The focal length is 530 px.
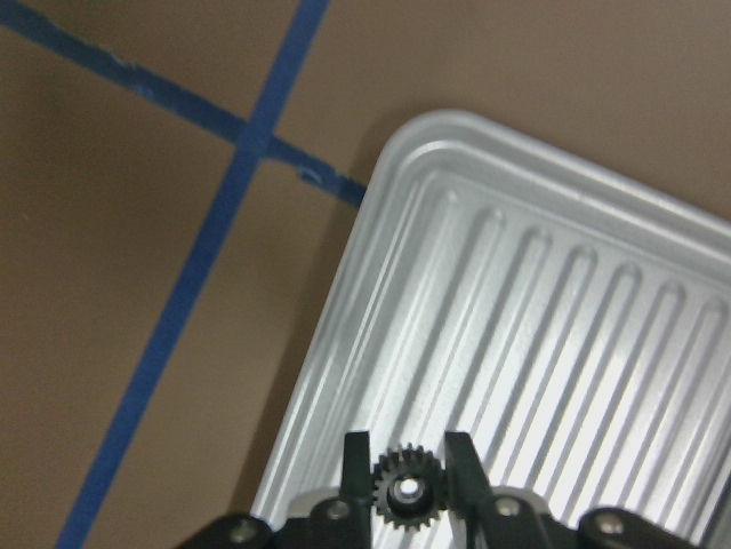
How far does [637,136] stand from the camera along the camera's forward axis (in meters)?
0.206

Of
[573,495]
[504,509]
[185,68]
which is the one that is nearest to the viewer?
[504,509]

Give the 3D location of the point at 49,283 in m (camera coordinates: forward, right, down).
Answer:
(0.203, -0.122, 0.003)

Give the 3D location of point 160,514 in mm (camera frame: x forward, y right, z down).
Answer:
(214, -84, 96)

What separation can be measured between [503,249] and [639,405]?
0.087 m

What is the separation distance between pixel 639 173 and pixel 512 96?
0.059 meters

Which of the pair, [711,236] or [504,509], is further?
[711,236]

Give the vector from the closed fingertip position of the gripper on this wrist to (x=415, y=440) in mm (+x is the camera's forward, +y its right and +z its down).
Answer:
(54, 7, 9)

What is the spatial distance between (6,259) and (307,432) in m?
0.134

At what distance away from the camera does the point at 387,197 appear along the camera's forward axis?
0.201 meters

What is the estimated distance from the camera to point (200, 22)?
0.195 meters

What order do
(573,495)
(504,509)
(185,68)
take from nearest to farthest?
(504,509) < (185,68) < (573,495)

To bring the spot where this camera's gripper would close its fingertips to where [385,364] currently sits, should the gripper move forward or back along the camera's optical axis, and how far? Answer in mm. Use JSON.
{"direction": "forward", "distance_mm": 50}

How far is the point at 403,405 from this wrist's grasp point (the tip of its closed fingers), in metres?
0.053

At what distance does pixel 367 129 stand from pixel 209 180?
63 mm

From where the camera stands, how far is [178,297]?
20.5 centimetres

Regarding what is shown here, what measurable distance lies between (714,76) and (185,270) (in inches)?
8.59

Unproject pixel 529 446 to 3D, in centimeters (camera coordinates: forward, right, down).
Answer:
(21.7, 6.7, 7.0)

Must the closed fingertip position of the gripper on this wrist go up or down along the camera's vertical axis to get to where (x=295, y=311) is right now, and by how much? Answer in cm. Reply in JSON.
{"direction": "up", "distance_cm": 4.4}

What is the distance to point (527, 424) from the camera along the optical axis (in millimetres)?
216

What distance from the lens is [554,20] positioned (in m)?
0.200

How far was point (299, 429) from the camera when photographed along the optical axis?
211mm

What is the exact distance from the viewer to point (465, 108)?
0.664ft

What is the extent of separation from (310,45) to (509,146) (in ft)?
0.277

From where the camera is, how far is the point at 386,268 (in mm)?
206

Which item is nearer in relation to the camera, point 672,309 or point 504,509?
point 504,509
